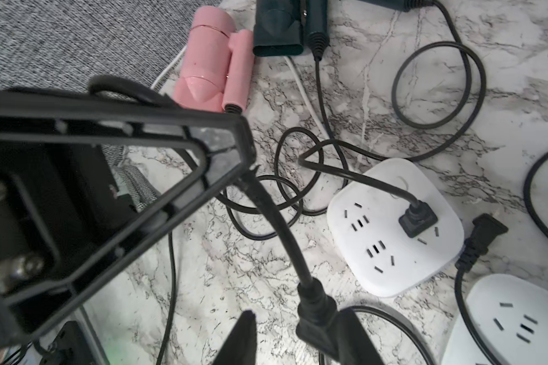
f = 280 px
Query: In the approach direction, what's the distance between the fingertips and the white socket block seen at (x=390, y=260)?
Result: About 4.6 inches along the axis.
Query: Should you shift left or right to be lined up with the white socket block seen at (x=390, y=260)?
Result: The white socket block seen at (x=390, y=260)? right.
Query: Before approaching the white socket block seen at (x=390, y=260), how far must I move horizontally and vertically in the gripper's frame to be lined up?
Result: The gripper should go 3.0 inches to the right and 3.3 inches down.
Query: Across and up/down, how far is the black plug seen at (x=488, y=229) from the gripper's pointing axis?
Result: The in-plane displacement from the gripper axis to the black plug seen at (x=488, y=229) amounts to 5.9 inches to the right and 2.0 inches down.
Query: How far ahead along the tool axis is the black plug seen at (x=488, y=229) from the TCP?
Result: That'd be 4.6 inches.
